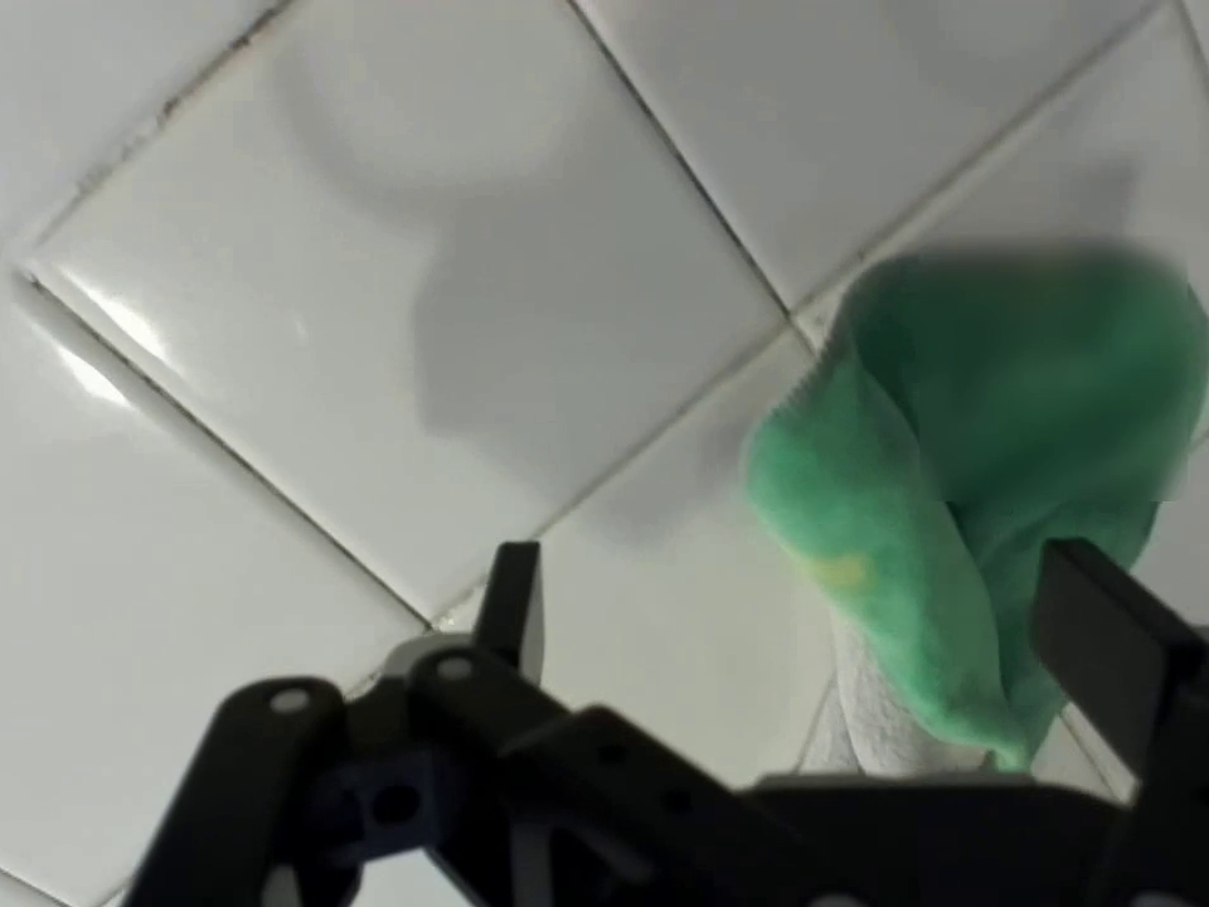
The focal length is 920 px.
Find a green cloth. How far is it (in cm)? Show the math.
Position in the image: (987, 467)
Edges: (840, 698), (1075, 243)
Size in pixels = sqrt((1075 - 840)**2 + (698 - 243)**2) = 512 px
Physical size ~ 13.4 cm
Depth = focal length * physical size / size in pixels = 920 * 13.4 / 512 = 24.1 cm
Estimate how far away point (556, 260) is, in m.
0.19
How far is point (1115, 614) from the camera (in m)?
0.13
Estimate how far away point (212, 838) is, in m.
0.09
